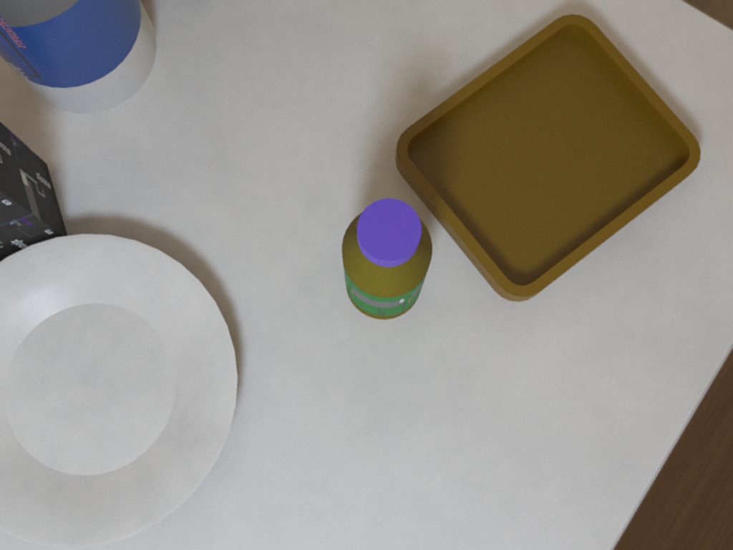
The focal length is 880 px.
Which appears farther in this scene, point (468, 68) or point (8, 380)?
point (468, 68)

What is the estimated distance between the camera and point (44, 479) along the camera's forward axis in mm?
503

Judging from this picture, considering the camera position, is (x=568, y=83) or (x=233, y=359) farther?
(x=568, y=83)

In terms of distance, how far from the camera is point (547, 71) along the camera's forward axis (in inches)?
21.94

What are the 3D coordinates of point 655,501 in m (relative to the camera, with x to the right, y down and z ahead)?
(0.319, 0.250, 0.966)

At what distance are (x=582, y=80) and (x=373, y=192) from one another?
152 mm

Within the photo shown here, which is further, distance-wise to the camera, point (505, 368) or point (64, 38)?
point (505, 368)

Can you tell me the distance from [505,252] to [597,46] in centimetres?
14.4

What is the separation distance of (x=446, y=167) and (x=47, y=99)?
251mm

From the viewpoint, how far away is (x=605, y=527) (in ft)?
1.655

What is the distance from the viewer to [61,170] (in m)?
0.547

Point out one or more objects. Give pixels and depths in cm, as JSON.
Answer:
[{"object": "plate", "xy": [106, 389], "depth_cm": 51.6}, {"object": "tray", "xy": [545, 156], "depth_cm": 54.6}]

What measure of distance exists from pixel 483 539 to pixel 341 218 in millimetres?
208

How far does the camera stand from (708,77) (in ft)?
1.837

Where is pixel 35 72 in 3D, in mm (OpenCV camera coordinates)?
(-188, -115, 497)

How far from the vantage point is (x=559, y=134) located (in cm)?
54.9

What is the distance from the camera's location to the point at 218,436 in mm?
495

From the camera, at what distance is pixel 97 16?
1.534 ft
